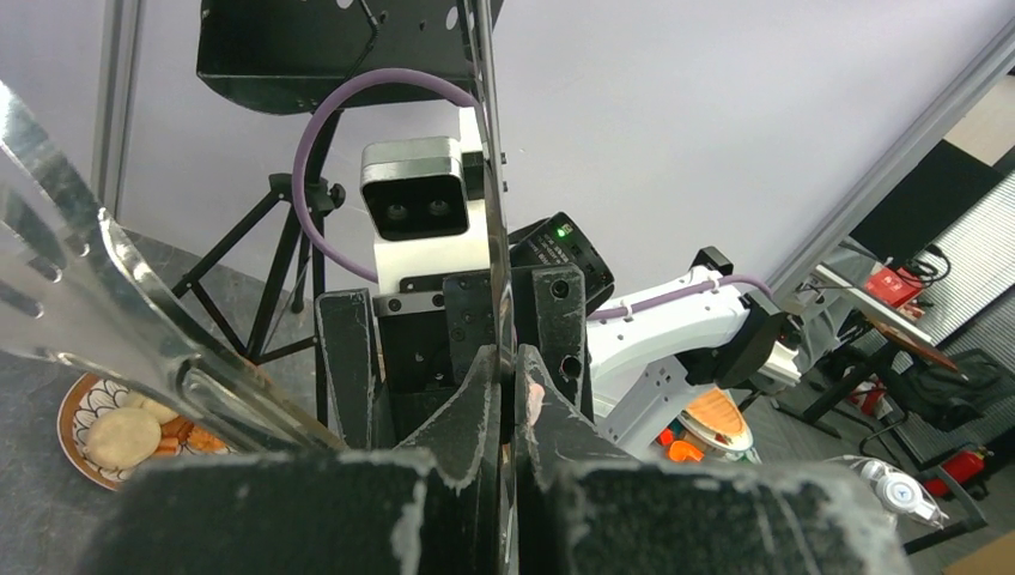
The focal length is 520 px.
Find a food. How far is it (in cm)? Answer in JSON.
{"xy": [125, 434], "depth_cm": 50.0}
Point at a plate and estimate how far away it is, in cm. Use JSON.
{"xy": [96, 395], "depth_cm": 54.1}
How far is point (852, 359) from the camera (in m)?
3.48
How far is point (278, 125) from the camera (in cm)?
73.8
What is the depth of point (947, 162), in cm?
84.7
